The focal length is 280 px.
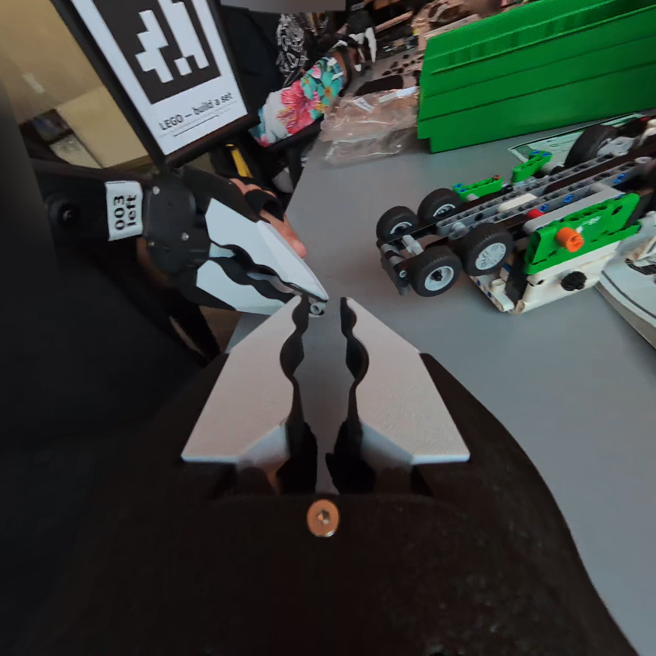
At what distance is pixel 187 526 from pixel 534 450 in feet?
0.65

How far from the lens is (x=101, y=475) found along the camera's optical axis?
0.21 metres

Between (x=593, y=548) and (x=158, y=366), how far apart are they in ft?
1.15

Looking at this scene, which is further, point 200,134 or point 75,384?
point 200,134

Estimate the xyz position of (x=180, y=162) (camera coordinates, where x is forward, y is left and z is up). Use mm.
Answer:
(513, 276, 308)

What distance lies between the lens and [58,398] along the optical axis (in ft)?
0.65

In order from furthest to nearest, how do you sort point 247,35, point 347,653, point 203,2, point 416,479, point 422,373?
point 247,35 > point 203,2 > point 422,373 > point 416,479 > point 347,653

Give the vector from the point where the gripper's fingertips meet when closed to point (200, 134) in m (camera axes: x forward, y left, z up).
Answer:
(0.368, 0.241, 0.350)

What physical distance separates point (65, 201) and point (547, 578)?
0.24 m

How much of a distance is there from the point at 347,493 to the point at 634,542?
0.15 metres

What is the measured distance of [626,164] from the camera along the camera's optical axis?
0.562 ft

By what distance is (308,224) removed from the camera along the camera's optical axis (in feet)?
1.33

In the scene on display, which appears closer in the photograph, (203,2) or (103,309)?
(103,309)

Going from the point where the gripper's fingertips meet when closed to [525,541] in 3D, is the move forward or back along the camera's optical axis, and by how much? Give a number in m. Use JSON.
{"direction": "back", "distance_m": 0.102}

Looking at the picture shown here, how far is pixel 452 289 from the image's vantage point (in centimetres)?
26.0

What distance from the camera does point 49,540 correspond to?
176 mm

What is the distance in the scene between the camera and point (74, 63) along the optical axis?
103.63 inches

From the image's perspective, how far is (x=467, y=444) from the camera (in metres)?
0.07

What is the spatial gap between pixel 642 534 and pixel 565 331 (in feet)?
0.41

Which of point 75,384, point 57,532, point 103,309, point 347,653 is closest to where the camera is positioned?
point 347,653

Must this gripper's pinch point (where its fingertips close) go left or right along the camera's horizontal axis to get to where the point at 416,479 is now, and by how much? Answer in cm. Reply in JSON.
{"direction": "right", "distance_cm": 2.1}

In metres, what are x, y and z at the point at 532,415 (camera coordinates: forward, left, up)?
(0.180, -0.134, -0.057)

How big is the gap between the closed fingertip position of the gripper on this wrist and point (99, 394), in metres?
0.21

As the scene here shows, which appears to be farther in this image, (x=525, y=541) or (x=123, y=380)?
(x=123, y=380)

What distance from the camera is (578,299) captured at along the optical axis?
0.719 ft

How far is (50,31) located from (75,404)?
4.15m

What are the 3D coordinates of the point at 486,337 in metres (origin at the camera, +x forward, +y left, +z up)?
(0.221, -0.128, -0.008)
